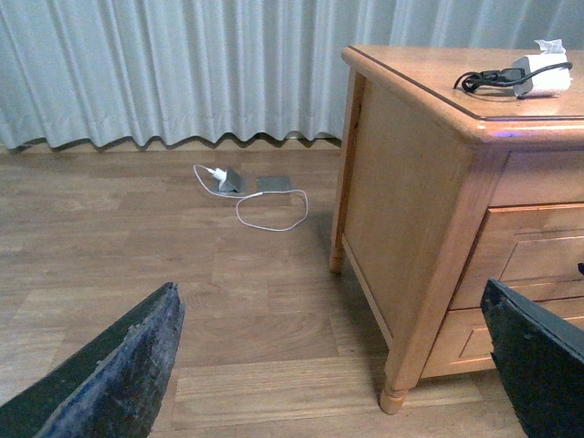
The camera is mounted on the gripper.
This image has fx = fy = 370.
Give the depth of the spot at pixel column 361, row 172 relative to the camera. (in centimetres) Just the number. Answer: 68.6
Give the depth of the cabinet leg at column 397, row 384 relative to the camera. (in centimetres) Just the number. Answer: 56.4
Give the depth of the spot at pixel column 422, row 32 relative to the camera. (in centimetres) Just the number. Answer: 147.8
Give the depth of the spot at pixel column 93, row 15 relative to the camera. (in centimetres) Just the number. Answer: 129.3
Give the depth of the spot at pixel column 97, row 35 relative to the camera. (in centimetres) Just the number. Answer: 132.9
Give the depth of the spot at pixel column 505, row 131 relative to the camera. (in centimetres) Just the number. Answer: 30.8
